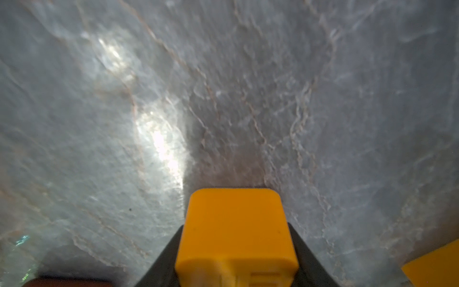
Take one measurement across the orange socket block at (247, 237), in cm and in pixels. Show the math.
Real span ≈ 4.6 cm
Opposite edges: (181, 237), (291, 237)
Span in pixels = 291 - 181 = 110 px
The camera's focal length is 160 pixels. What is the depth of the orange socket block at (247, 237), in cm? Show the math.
Depth = focal length * real span / span in pixels = 160 * 4.6 / 110 = 6.7 cm
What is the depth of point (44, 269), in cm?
11.7
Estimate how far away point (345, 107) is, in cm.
6.5
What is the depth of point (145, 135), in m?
0.067
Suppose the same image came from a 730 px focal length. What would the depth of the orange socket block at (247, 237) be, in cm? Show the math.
Depth = focal length * real span / span in pixels = 730 * 4.6 / 110 = 30.5 cm
